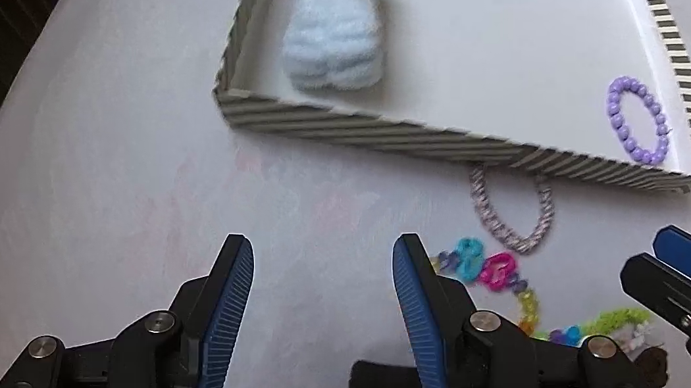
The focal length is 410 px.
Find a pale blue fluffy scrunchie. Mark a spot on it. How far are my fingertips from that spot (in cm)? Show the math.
Where the fingertips would meet: at (323, 244), depth ~ 13.1 cm
Pale blue fluffy scrunchie: at (334, 35), depth ~ 19.5 cm
Forward = object depth - fingertip depth = 19.5 - 13.1 = 6.4 cm
Right of the fingertips ~ 0.6 cm
Down from the fingertips ~ -8.6 cm
Distance = sqrt(forward**2 + right**2 + down**2) = sqrt(6.4**2 + 0.6**2 + (-8.6)**2) = 10.7 cm
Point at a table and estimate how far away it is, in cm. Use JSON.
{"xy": [93, 160], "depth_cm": 18.4}
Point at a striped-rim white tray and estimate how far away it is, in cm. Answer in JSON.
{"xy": [389, 145], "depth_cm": 19.8}
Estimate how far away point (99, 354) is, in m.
0.069
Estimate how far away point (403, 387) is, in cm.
13.5
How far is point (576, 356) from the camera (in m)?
0.066
